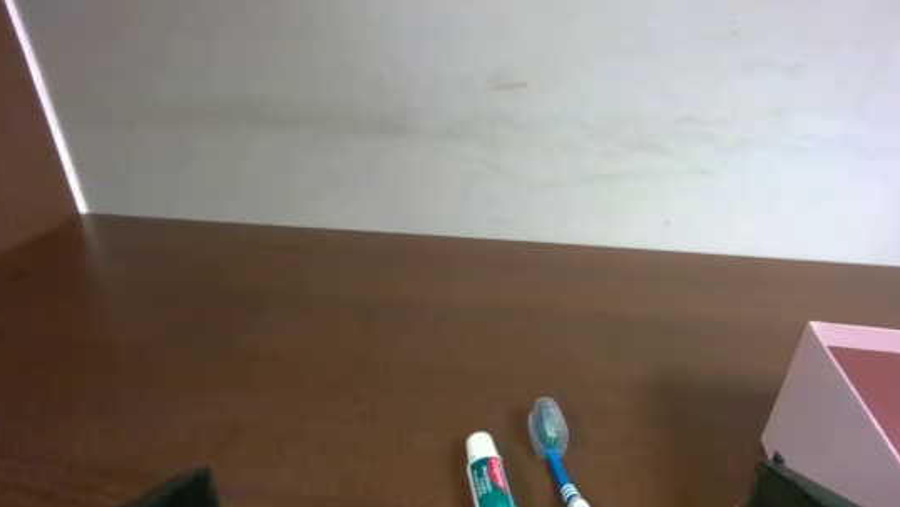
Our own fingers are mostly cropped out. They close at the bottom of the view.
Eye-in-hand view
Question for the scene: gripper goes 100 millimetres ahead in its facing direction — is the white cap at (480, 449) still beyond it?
Yes
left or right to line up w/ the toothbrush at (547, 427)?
I'm going with right.
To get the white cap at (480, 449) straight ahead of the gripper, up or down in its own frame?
In the tool frame, the vertical direction toward the white cap at (480, 449) is down.
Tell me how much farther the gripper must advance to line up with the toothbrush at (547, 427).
0.192 metres ahead.
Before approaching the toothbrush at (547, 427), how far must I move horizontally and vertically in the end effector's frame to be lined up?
It's 0.037 metres to the right and 0.141 metres down in the gripper's frame.
